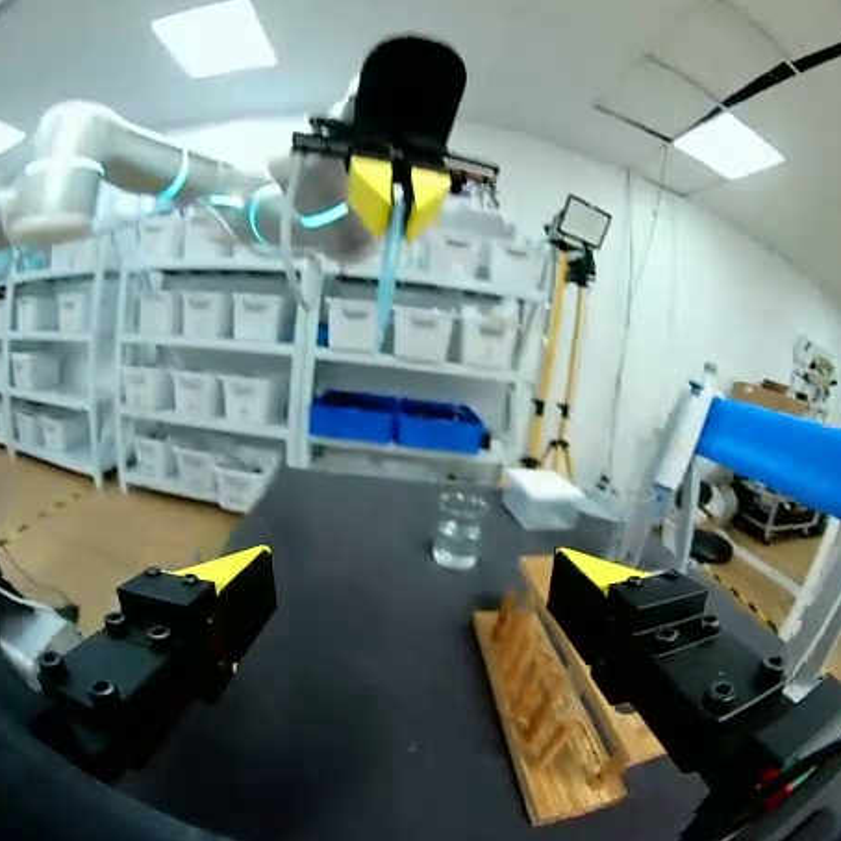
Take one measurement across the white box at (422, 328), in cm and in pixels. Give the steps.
True size ≈ 24.2 cm
Edges: (420, 359), (425, 307)
Size in pixels = √((425 - 420)² + (359 - 307)²) = 52 px
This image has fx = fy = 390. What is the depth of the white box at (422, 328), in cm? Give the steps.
Distance = focal length × true size / size in pixels = 390 × 24.2 / 52 = 181.5 cm
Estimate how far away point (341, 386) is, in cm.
242.4
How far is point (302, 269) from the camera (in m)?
1.773
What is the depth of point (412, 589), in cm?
42.2
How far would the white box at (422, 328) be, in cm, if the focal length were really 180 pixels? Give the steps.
Distance = focal length × true size / size in pixels = 180 × 24.2 / 52 = 83.8 cm
